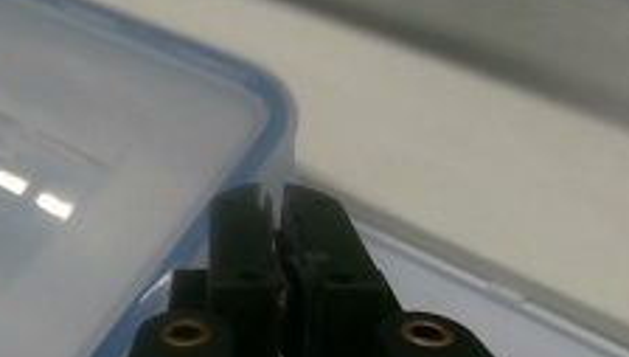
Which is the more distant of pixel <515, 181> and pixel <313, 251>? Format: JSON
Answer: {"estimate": "pixel <515, 181>"}
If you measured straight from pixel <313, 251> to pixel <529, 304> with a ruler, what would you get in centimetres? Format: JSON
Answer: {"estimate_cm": 13.2}
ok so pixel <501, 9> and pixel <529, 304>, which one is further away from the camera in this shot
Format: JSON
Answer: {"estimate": "pixel <501, 9>"}
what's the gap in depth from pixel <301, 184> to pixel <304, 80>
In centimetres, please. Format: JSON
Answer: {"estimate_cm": 3.8}
